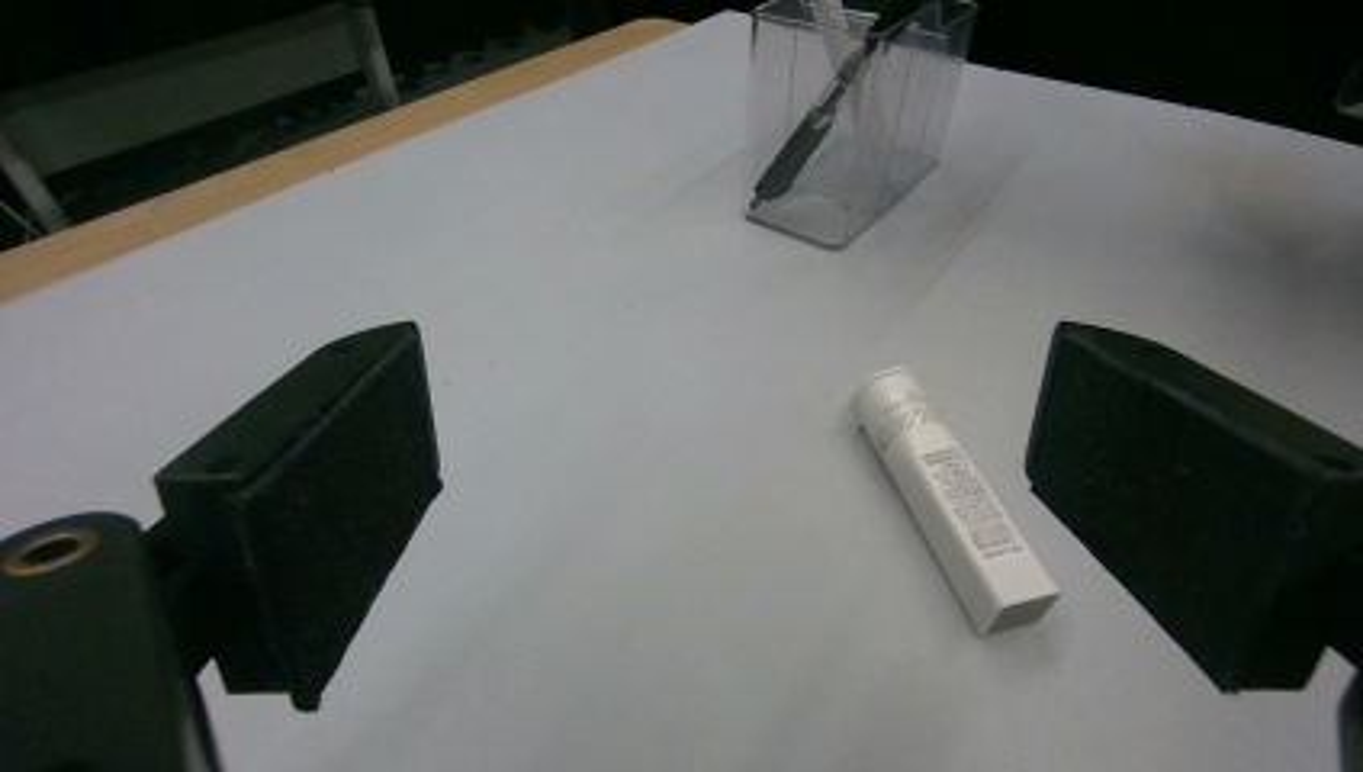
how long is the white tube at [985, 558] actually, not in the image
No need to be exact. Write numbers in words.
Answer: nine centimetres
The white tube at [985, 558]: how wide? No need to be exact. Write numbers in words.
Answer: two centimetres
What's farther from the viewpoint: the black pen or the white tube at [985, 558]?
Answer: the black pen
